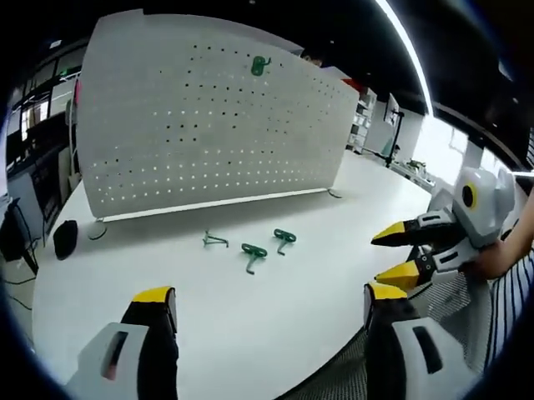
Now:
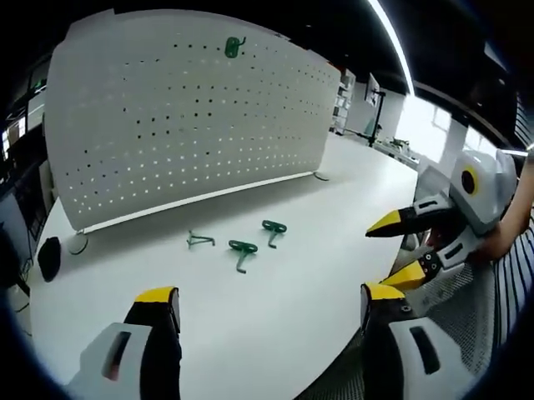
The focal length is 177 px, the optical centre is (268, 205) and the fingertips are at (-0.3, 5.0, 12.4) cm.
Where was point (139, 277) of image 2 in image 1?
[154, 267]
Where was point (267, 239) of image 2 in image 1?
[277, 246]
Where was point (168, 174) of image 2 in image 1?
[191, 178]
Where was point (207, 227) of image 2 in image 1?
[223, 229]
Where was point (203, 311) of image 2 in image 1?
[209, 305]
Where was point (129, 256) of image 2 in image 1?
[146, 247]
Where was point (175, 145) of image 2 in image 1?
[200, 152]
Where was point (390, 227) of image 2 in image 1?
[394, 237]
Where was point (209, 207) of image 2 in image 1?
[227, 212]
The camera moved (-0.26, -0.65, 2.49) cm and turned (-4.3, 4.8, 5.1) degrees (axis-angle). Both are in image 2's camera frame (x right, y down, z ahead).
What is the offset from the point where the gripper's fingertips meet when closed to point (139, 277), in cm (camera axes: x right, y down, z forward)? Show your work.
Same point in image 1: (154, 267)
Lens distortion: too large to triangulate
Estimated depth ≈ 18.5 cm
Right of the camera ≈ -18.1 cm
Down from the camera ≈ 10.1 cm
From the fingertips = (right, down, depth) - fingertips = (-18.1, 10.1, 18.5) - (-0.3, 5.0, 12.4) = (-17.8, 5.1, 6.1) cm
Between the fingers? no
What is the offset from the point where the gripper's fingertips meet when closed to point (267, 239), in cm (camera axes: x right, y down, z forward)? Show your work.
Same point in image 1: (277, 246)
Lens distortion: small
With the camera's turn undone = (277, 246) rotated by (4.3, -4.8, -5.1) degrees = (265, 232)
Disparity in y = 232 - 239 = -7 px, too small to triangulate
Estimated depth ≈ 29.9 cm
Right of the camera = (x - centre x) * depth / focal length = (267 - 268) * 29.9 / 177 = -0.2 cm
Down from the camera = (y - centre y) * depth / focal length = (239 - 205) * 29.9 / 177 = 5.7 cm
From the fingertips = (right, down, depth) - fingertips = (-0.2, 5.7, 29.9) - (-0.3, 5.0, 12.4) = (0.1, 0.7, 17.5) cm
Between the fingers? no
